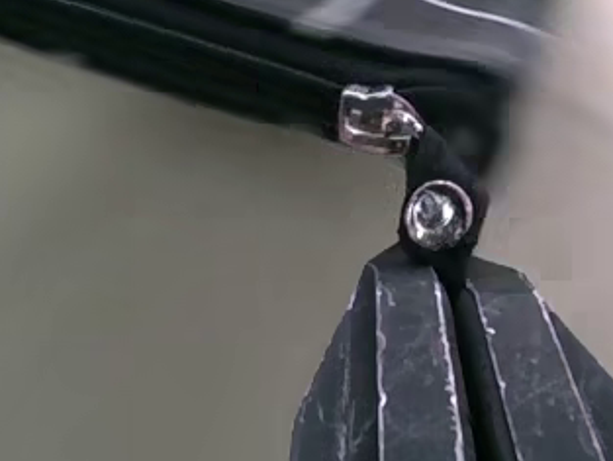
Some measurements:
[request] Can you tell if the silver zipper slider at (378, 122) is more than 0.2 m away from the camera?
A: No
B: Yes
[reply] A: No
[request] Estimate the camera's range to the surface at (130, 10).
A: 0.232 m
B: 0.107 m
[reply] B: 0.107 m
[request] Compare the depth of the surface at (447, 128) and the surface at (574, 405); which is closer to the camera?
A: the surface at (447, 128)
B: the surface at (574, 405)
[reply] B: the surface at (574, 405)
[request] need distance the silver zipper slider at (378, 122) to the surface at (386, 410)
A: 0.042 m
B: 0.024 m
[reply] A: 0.042 m
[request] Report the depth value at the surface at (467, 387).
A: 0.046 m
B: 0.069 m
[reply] B: 0.069 m
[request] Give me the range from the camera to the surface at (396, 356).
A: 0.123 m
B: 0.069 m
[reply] B: 0.069 m
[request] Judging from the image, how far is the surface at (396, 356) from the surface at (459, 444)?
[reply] 0.011 m
